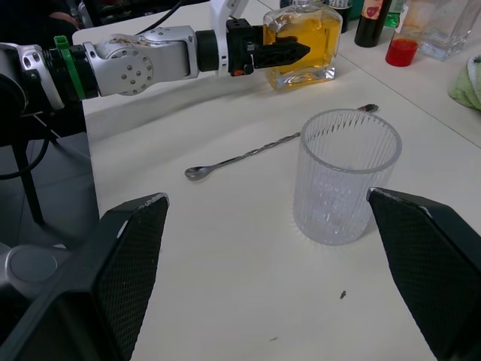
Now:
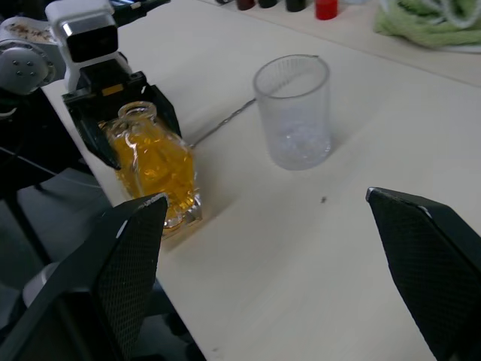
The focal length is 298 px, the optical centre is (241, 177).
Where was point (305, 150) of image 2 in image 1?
[338, 225]
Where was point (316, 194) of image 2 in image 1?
[335, 284]
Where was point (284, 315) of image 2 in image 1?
out of view
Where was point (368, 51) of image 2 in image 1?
[438, 118]
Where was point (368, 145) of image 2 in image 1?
hidden
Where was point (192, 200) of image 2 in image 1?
moved
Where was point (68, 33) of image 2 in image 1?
moved
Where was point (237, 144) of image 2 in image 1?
[258, 185]
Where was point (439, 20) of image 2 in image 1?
out of view
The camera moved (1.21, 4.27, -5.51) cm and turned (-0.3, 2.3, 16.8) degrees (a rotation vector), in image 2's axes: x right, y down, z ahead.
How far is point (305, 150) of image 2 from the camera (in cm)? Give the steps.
In image 1: (338, 225)
Lens distortion: small
With the camera's turn undone = (338, 225) rotated by (0.3, -2.3, -16.8) degrees = (334, 195)
Parallax in y = 195 - 150 = 45 px
Pixels from centre = 195 - 177 = 18 px
Depth = (focal length * move down - pixels from centre * move ahead) / parallax = (298 * 4.27 - 18 * (-5.51)) / 45 = (1272.46 - (-99.18)) / 45 = 1371.64 / 45 = 30.5 cm
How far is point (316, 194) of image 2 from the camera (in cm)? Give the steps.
In image 1: (335, 284)
Lens distortion: small
With the camera's turn undone = (335, 284) rotated by (0.3, -2.3, -16.8) degrees = (348, 251)
Parallax in y = 251 - 194 = 57 px
Pixels from centre = 251 - 177 = 74 px
Depth = (focal length * move down - pixels from centre * move ahead) / parallax = (298 * 4.27 - 74 * (-5.51)) / 57 = (1272.46 - (-407.74)) / 57 = 1680.2 / 57 = 29.5 cm
